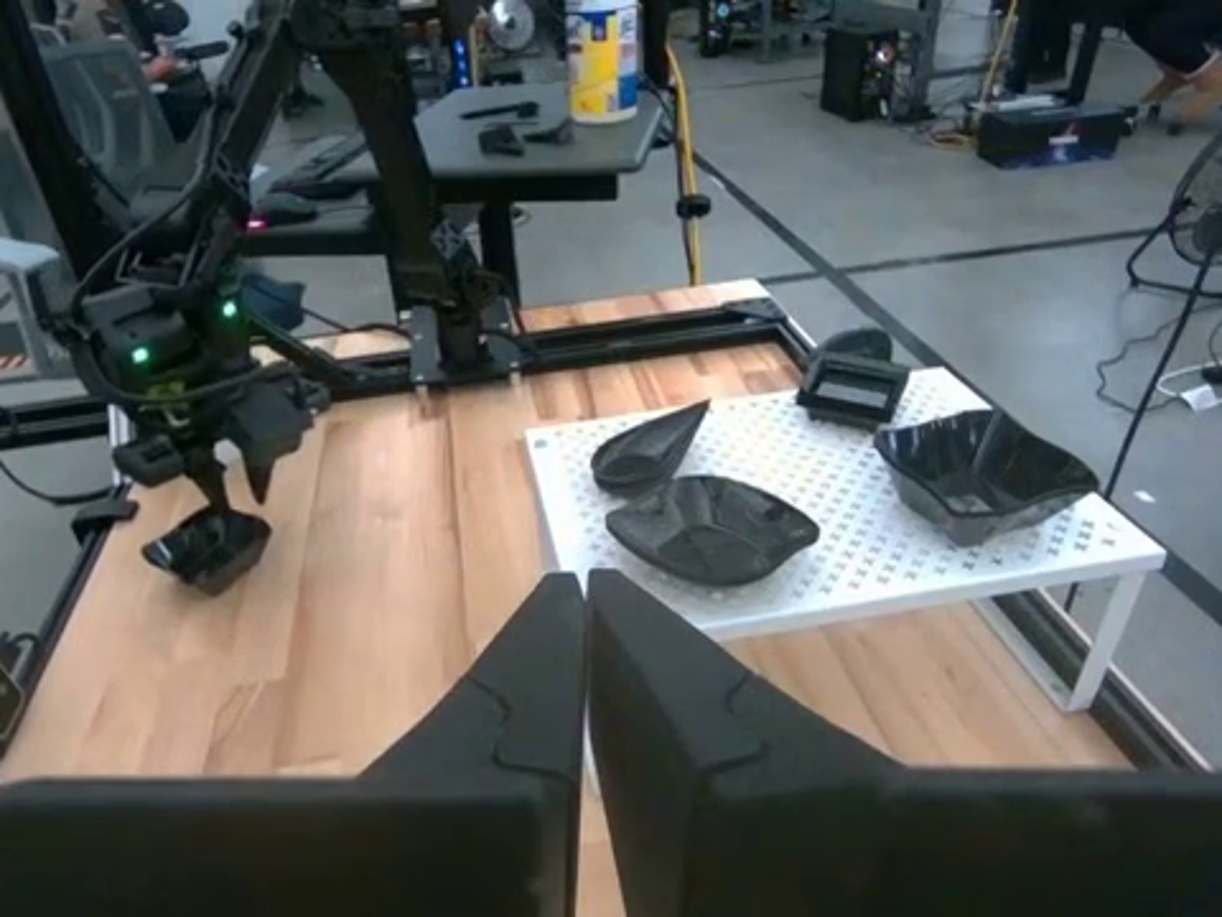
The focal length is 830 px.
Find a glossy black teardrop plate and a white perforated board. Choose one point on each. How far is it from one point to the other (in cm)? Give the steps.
Glossy black teardrop plate: pixel (709, 531), depth: about 44.4 cm
White perforated board: pixel (884, 564), depth: about 45.0 cm
Offset in the image plane: about 10.0 cm
Depth offset = 45.0 - 44.4 = 0.6 cm
Total distance = sqrt(offset in the image plane^2 + depth offset^2) = sqrt(10.0^2 + 0.6^2) = 10.0 cm
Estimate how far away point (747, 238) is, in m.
3.434
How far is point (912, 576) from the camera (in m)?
0.441
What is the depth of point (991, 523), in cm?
43.5
